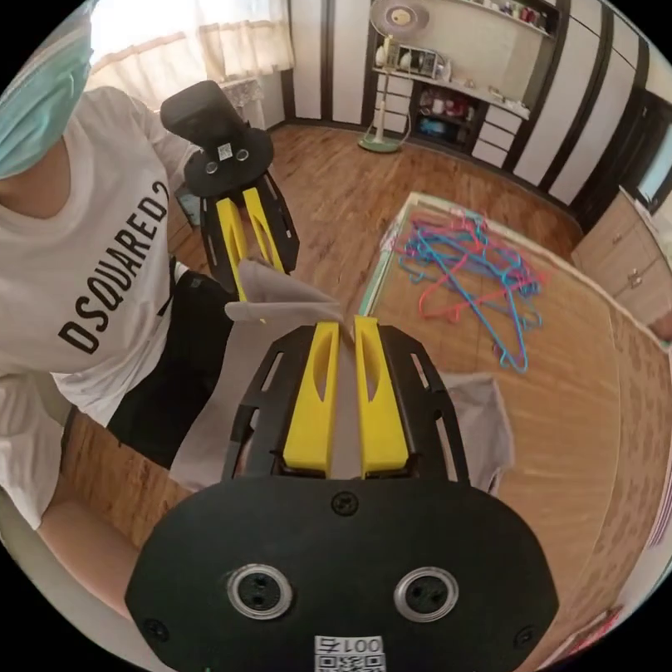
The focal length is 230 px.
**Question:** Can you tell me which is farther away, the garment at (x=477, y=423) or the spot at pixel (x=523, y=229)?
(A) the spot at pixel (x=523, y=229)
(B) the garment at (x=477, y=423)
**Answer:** A

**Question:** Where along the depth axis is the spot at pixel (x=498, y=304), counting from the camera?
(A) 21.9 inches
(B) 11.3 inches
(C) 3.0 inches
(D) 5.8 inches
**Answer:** A

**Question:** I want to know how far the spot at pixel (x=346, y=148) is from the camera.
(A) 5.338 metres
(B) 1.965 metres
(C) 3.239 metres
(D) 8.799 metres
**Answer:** B

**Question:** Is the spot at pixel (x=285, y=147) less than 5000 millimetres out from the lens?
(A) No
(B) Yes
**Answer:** B

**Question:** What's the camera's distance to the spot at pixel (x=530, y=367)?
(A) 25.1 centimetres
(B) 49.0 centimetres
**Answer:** B

